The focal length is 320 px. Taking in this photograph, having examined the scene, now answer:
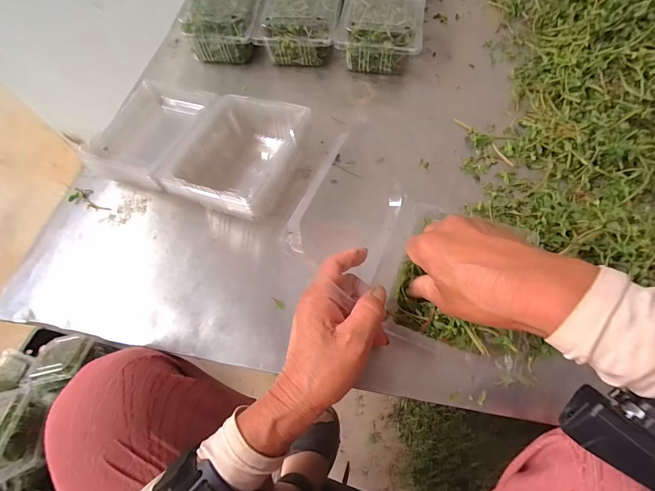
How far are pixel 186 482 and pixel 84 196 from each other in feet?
1.072

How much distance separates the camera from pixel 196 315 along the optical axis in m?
0.313

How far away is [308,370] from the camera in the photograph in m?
0.222

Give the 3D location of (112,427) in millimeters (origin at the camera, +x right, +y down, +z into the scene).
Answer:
(-158, 134, 234)

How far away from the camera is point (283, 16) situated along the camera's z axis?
0.426 m

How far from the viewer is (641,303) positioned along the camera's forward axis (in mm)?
159

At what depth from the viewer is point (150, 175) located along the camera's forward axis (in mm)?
321

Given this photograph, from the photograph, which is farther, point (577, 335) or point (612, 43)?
point (612, 43)

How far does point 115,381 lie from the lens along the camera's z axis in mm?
248

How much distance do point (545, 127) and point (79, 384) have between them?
0.551 meters

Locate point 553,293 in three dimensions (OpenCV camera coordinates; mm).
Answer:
(125, 26, 176)

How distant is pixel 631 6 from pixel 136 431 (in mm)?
705

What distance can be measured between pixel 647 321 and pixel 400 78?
41.4 cm

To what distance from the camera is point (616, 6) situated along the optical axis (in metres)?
0.409

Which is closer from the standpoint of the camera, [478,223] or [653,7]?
[478,223]

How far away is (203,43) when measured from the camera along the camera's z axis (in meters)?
0.439

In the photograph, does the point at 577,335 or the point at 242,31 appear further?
the point at 242,31

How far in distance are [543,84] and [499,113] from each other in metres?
0.066

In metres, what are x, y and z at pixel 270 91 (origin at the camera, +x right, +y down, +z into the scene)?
(-0.081, -0.218, 0.450)

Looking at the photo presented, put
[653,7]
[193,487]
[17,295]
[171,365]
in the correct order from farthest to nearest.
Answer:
[653,7], [17,295], [171,365], [193,487]

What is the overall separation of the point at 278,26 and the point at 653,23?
468mm

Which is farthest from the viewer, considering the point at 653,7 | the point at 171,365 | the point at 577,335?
the point at 653,7

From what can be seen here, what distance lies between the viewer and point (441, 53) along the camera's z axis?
1.563 ft
